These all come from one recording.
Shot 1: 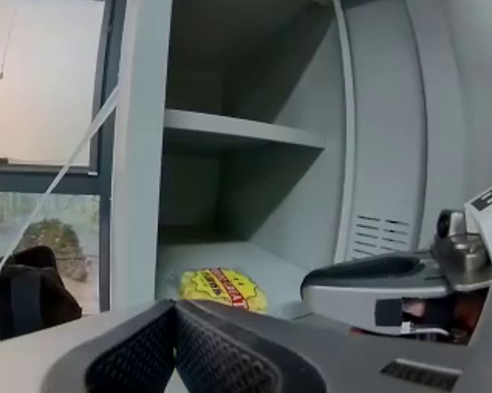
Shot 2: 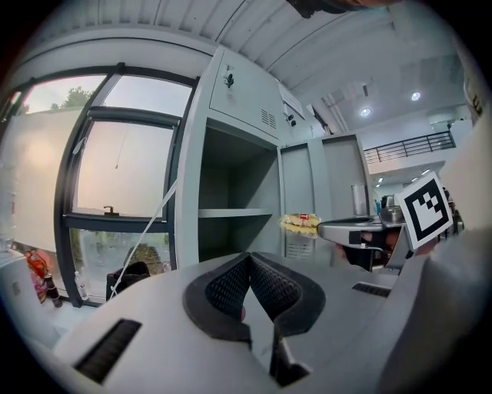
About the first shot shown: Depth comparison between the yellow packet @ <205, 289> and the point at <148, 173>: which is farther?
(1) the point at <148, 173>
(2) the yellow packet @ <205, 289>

(2)

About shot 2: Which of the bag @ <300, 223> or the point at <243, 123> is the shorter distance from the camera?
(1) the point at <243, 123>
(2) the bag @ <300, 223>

(2)

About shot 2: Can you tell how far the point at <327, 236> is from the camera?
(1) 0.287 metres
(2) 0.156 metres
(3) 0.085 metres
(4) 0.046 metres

(2)

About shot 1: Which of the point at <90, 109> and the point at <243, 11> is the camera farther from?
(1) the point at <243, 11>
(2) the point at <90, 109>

(2)

